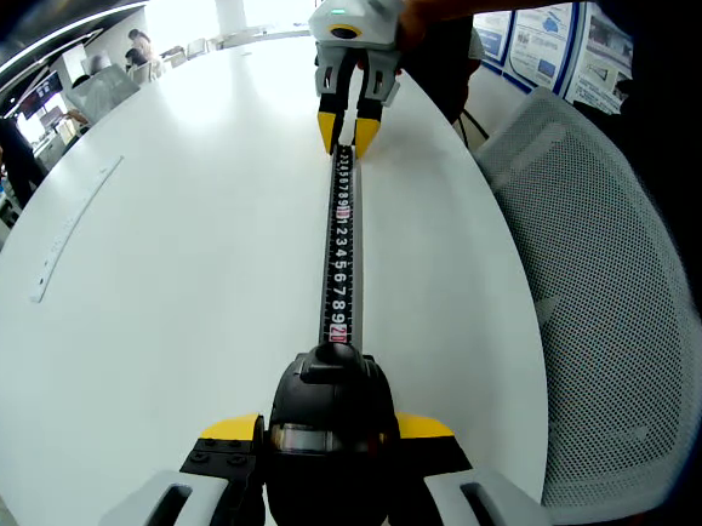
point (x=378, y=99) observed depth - 8.8 inches
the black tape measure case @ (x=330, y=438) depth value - 2.6 inches
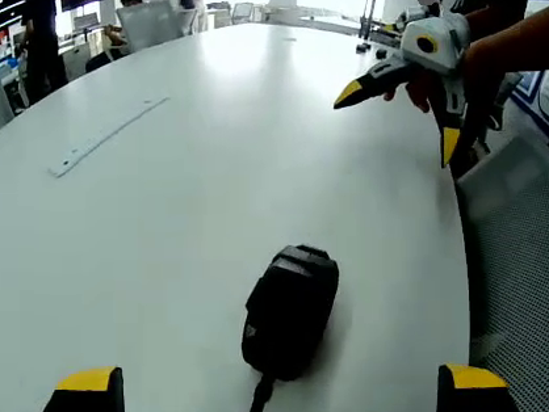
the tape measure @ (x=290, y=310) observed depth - 5.8 inches
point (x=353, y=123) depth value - 19.2 inches
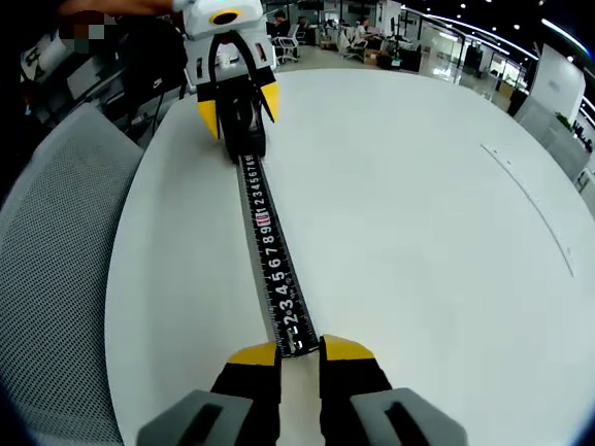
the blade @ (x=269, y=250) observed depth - 6.0 inches
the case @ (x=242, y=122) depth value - 8.0 inches
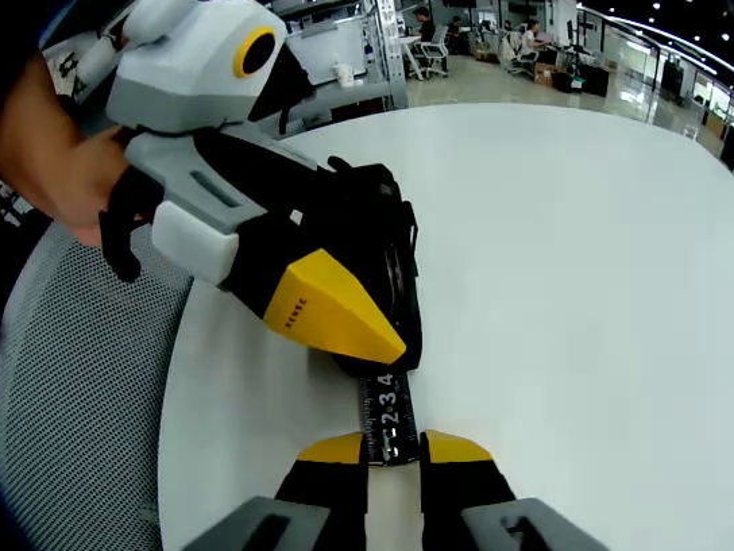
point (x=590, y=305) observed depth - 5.6 inches
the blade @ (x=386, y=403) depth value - 4.9 inches
